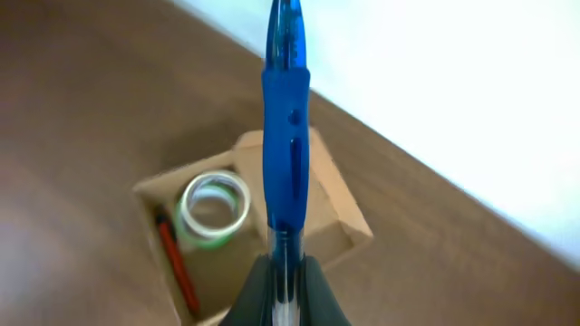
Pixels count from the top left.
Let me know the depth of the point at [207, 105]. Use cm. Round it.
55 cm.

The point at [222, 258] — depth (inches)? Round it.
18 in.

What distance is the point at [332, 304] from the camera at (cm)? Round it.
6 cm.

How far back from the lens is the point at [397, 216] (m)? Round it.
0.53 m.

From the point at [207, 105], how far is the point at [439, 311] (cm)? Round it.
53 cm.

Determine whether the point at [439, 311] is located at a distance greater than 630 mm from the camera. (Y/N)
N.

